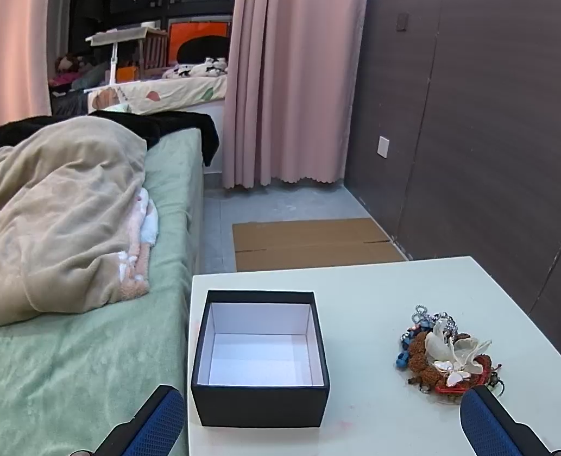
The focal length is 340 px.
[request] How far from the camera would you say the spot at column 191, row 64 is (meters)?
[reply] ~1.733 m
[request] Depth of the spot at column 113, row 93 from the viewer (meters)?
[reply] ~1.565 m
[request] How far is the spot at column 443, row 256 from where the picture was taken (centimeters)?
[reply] ~108.6 cm
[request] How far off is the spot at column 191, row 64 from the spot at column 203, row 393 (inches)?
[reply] ~75.4 in
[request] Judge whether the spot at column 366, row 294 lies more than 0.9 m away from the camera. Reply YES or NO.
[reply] NO
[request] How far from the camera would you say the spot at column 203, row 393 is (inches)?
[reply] ~8.7 in
